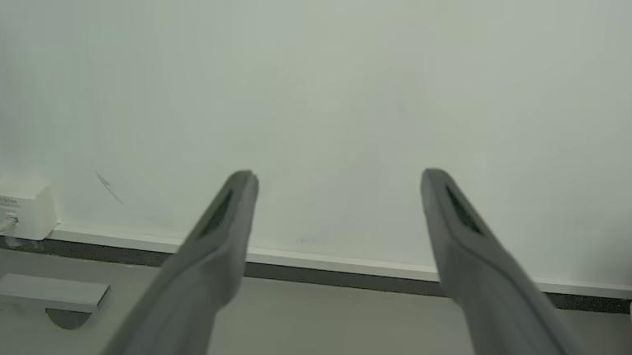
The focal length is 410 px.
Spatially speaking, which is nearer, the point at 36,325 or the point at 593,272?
the point at 36,325

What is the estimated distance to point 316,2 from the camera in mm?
524

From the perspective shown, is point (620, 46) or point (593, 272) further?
point (593, 272)

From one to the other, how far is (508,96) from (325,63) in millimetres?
273

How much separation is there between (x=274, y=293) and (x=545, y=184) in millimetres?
514

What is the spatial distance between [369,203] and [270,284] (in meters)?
0.256

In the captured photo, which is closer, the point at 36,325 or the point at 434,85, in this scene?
the point at 434,85

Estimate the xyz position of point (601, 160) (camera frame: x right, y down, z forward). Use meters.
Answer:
(0.459, -0.027, 0.627)

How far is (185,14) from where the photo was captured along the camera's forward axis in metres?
0.543

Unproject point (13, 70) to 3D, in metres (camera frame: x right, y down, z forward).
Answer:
(-0.456, -0.161, 0.599)

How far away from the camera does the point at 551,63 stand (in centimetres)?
54.8

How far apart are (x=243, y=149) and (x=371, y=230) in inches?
10.53

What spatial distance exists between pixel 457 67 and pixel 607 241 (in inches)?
17.84

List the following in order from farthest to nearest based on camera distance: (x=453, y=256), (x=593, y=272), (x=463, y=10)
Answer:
1. (x=593, y=272)
2. (x=463, y=10)
3. (x=453, y=256)

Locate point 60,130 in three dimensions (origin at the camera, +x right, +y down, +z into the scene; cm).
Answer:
(-41.0, -7.7, 64.9)

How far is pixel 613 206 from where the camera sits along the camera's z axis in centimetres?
67.2

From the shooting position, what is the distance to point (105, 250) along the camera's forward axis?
0.764 metres

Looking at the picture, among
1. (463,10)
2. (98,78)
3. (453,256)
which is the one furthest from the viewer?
(98,78)

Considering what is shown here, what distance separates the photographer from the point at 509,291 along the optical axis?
0.071 metres

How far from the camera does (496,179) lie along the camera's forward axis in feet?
2.153

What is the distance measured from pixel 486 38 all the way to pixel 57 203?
2.481ft

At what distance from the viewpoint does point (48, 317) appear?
2.216 feet

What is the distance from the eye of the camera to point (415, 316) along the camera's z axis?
0.759m
